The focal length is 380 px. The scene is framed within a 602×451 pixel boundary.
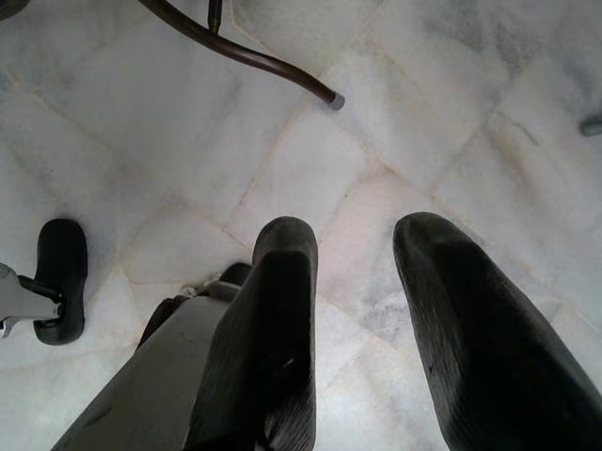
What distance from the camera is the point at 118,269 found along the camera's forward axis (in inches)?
23.93

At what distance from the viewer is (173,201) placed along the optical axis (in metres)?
0.62

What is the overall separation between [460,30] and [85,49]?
640 millimetres

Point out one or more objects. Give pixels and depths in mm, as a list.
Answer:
- pale tiled floor (451, 113): 666 mm

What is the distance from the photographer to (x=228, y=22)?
2.070 feet

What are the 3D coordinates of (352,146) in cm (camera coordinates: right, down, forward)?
(8.8, -12.7, 64.6)

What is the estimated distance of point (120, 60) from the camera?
62.6 centimetres

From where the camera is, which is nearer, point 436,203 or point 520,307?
point 520,307

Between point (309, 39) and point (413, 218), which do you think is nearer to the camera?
point (413, 218)

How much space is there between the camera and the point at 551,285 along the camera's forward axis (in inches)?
26.86

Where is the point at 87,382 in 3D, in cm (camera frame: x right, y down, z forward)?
(-33.8, 25.7, 60.3)

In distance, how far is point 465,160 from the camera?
66.4cm

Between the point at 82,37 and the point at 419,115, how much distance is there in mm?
576

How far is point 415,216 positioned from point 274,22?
650 mm

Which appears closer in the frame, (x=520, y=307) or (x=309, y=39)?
(x=520, y=307)

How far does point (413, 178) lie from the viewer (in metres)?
0.65

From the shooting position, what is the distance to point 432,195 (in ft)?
2.15

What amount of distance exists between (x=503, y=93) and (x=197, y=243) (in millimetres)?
600
